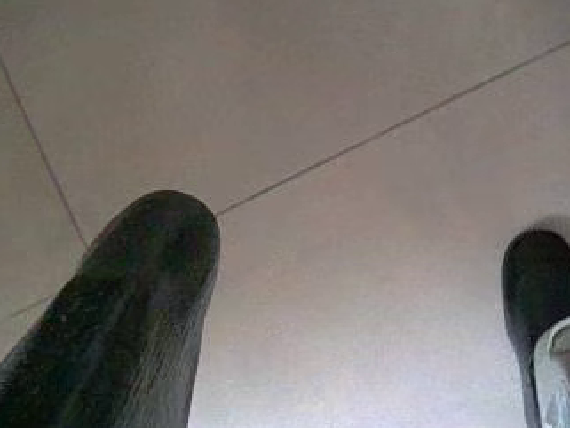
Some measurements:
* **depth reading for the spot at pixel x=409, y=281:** 645 mm.
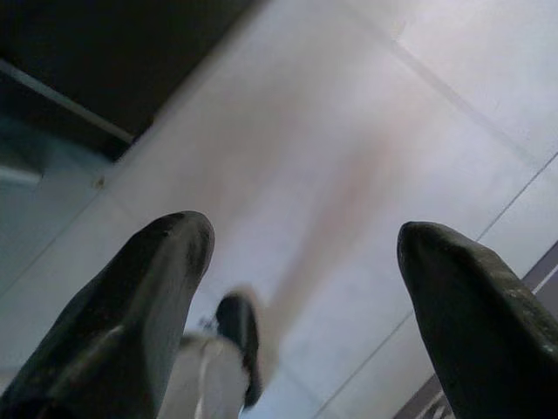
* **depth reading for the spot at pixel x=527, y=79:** 627 mm.
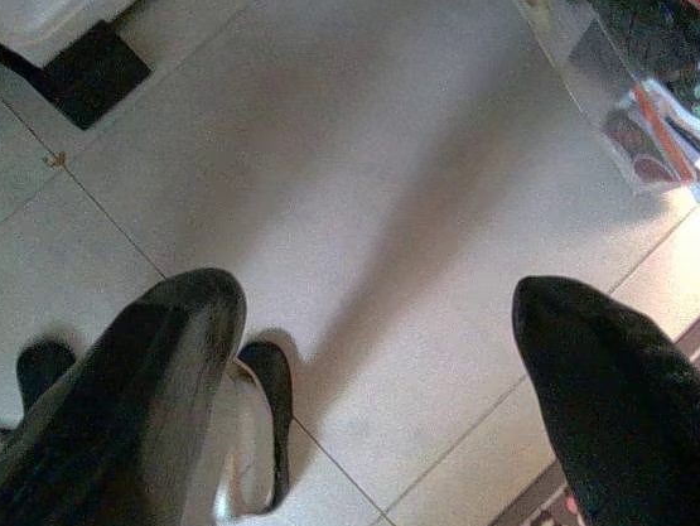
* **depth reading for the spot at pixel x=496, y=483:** 624 mm.
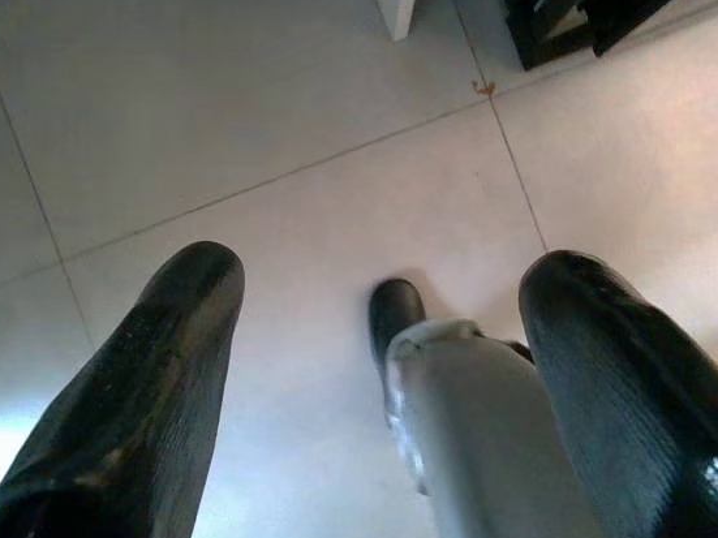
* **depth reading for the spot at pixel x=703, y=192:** 631 mm.
